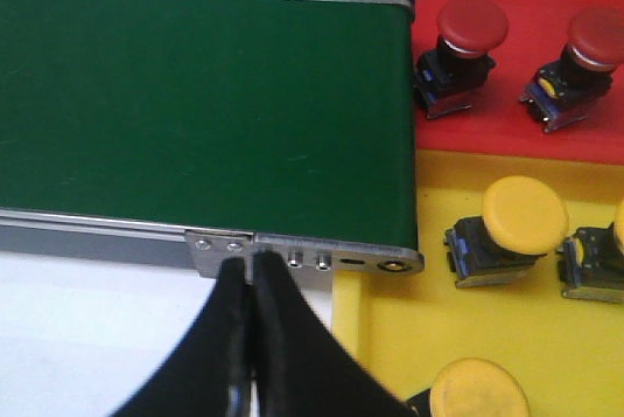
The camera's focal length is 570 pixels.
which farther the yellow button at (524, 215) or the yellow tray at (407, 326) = The yellow tray.
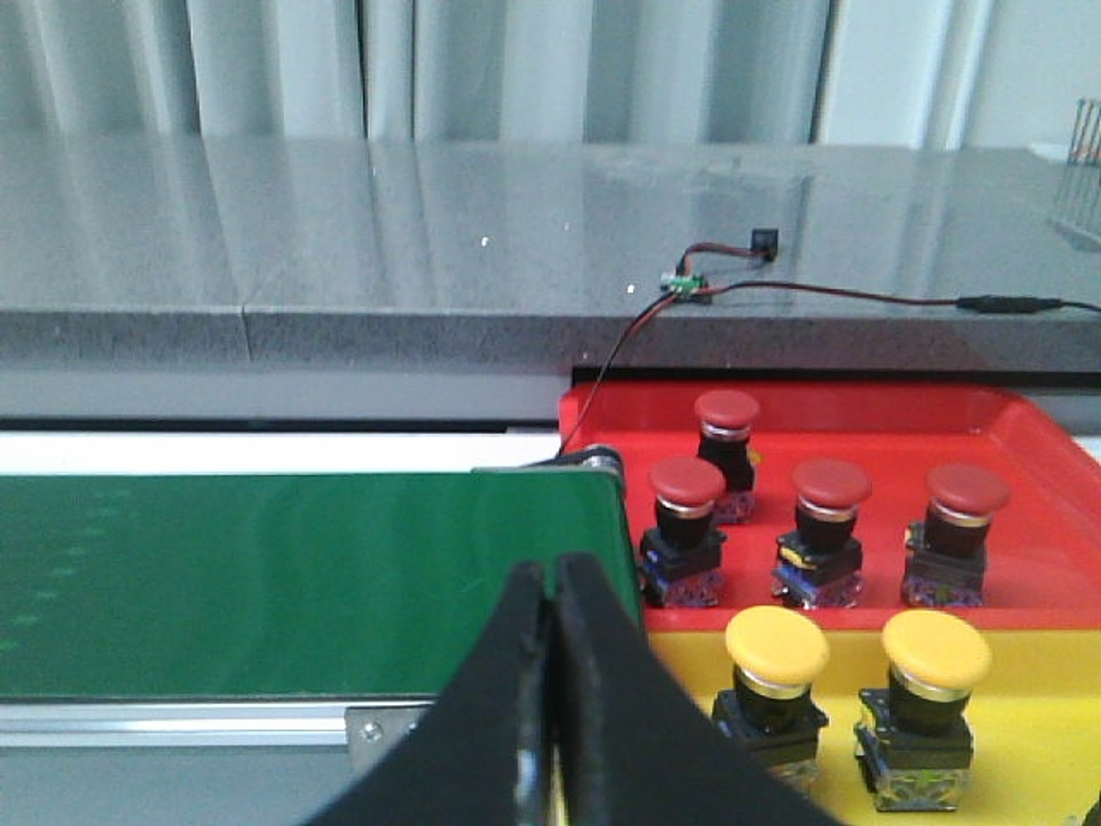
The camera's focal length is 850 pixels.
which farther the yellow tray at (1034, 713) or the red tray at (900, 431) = The red tray.
